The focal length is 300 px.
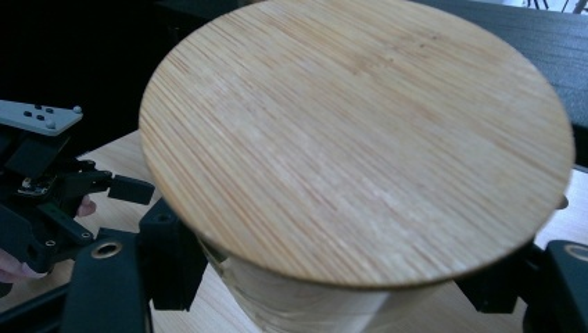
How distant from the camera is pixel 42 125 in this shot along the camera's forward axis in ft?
0.658

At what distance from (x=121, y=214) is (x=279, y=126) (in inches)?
13.09

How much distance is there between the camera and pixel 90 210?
28.3 cm

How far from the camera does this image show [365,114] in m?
0.068

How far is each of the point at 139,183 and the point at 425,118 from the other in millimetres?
283

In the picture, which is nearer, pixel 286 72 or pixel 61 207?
pixel 286 72

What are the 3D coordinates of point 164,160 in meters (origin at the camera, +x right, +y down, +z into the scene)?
(-0.027, -0.001, 0.063)

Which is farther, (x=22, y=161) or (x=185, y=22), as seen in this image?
(x=185, y=22)

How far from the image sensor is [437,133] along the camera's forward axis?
0.065 m

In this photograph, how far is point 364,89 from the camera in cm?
7.2

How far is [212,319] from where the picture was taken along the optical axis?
244mm

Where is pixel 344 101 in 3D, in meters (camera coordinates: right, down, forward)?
(0.012, -0.015, 0.070)

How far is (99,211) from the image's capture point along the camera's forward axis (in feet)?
1.109

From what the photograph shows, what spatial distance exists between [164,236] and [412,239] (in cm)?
6.2

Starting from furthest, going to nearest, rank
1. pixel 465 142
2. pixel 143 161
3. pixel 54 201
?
pixel 143 161 > pixel 54 201 > pixel 465 142

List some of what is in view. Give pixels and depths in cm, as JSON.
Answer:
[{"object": "bamboo lid", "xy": [357, 139], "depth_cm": 6.4}]

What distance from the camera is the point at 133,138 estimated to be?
0.452m

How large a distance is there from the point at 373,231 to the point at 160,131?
50mm
